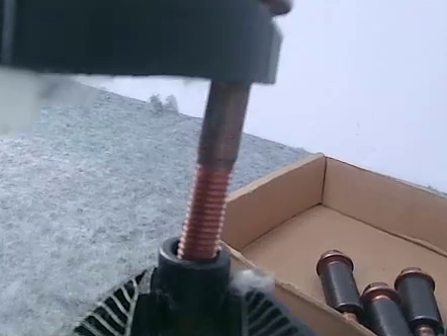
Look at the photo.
The camera sees point <302, 13> at a depth of 17in.
The camera sees point <314, 242> at a depth of 12in.
The camera sees the black sleeve seen at <188, 312> at a depth of 4in.
The camera sees point <243, 332> at a depth of 4in.
The camera sees point <71, 188> at a depth of 13in.
The camera sees point <70, 215> at a depth of 12in.
